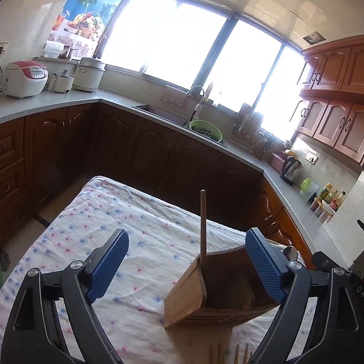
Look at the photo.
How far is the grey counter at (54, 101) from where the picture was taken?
approximately 0.72 m

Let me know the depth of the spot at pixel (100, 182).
approximately 0.44 m

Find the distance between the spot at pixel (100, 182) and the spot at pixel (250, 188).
approximately 1.18 m

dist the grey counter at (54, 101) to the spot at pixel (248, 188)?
approximately 1.51 m

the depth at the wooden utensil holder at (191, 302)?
approximately 0.17 m

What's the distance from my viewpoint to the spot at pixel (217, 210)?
approximately 1.46 m

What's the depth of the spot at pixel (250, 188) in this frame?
approximately 1.33 m

